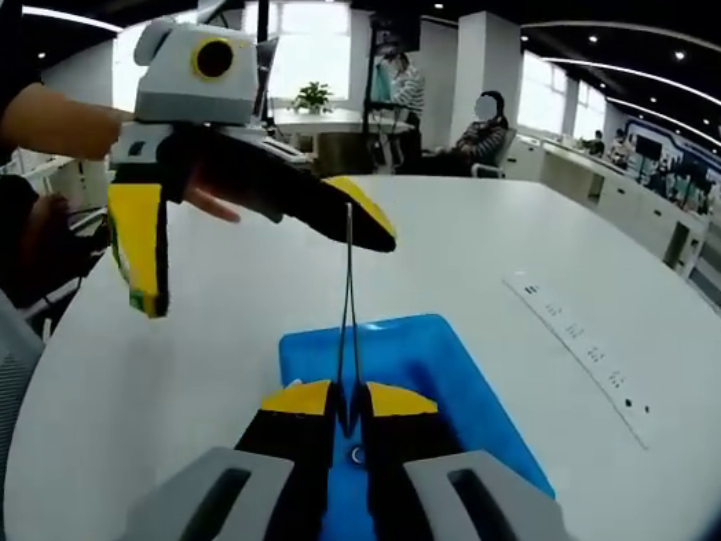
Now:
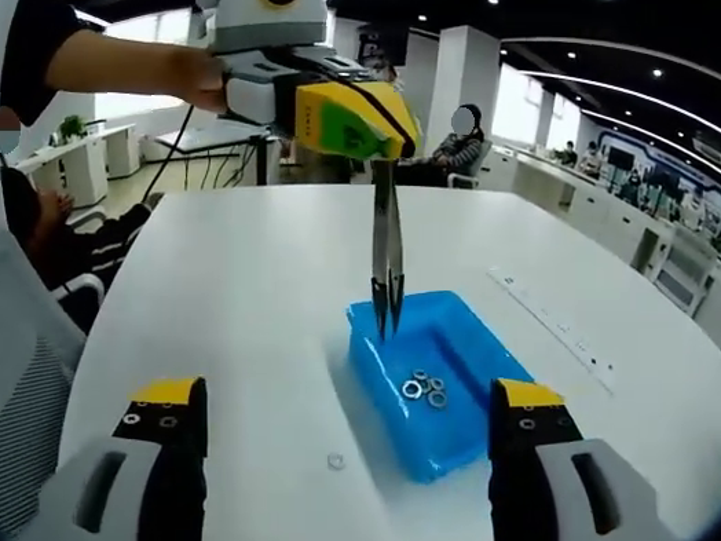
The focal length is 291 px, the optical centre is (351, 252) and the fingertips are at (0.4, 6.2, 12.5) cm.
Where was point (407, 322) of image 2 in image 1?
[378, 355]
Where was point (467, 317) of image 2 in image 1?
[454, 347]
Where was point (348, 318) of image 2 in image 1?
[279, 350]
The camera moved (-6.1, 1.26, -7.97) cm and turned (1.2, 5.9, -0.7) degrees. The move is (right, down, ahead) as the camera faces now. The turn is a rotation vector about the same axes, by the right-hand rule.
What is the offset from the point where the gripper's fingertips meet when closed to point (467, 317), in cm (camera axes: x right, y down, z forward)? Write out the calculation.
In image 1: (454, 347)
Lens distortion: small
Without the rotation = (454, 347) rotated by (-1.2, -5.9, 0.7) degrees = (421, 352)
Disparity in x = 421 − 467 = -46 px
Pixels from centre = 421 − 351 = 70 px
Depth = (focal length × move right − pixels from centre × move ahead) ÷ disparity = (291 × (-6.1) − 70 × (-7.97)) ÷ (-46) = (-1775.1 − (-557.9)) ÷ (-46) = -1217.2 ÷ (-46) = 26.5 cm
Right of the camera ≈ 11.4 cm
Down from the camera ≈ 6.4 cm
Offset = (right, down, depth) − fingertips = (11.4, 6.4, 26.5) − (0.4, 6.2, 12.5) = (11.0, 0.2, 14.0) cm
Between the fingers? no
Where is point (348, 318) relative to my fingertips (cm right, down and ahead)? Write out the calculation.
In image 1: (279, 350)
Lens distortion: small
Without the rotation = (279, 350) rotated by (-1.2, -5.9, 0.7) degrees = (244, 359)
Disparity in x = 244 − 348 = -104 px
Pixels from centre = 244 − 351 = -107 px
Depth = (focal length × move right − pixels from centre × move ahead) ÷ disparity = (291 × (-6.1) − (-107) × (-7.97)) ÷ (-104) = (-1775.1 − 852.79) ÷ (-104) = -2627.89 ÷ (-104) = 25.3 cm
Right of the camera ≈ -0.2 cm
Down from the camera ≈ 5.9 cm
Offset = (right, down, depth) − fingertips = (-0.2, 5.9, 25.3) − (0.4, 6.2, 12.5) = (-0.6, -0.3, 12.8) cm
Between the fingers? no
